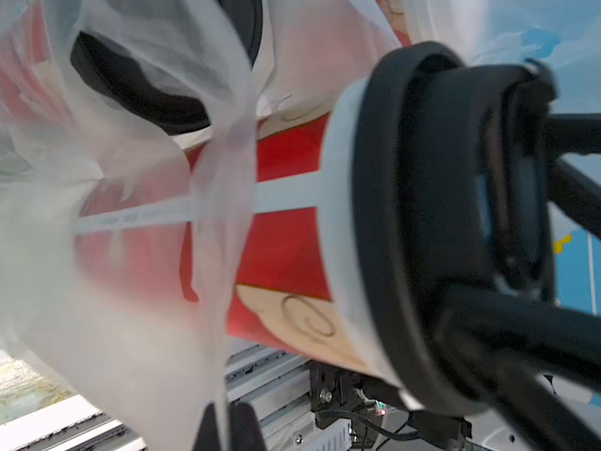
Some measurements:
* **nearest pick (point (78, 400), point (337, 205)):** Point (337, 205)
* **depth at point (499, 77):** 11.6 cm
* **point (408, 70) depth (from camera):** 11.6 cm
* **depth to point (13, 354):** 26.9 cm
